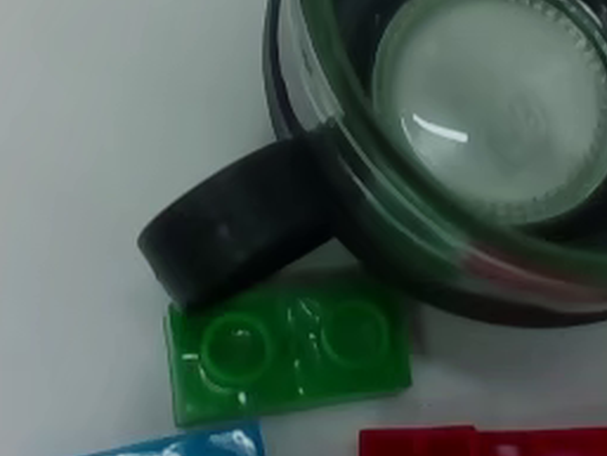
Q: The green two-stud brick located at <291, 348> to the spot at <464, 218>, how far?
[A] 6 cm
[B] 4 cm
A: B
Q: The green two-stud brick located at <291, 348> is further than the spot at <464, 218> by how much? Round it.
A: 3 cm
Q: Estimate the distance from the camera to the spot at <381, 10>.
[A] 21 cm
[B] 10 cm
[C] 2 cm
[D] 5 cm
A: A
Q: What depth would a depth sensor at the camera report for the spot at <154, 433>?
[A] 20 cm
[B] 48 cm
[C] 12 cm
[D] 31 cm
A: A
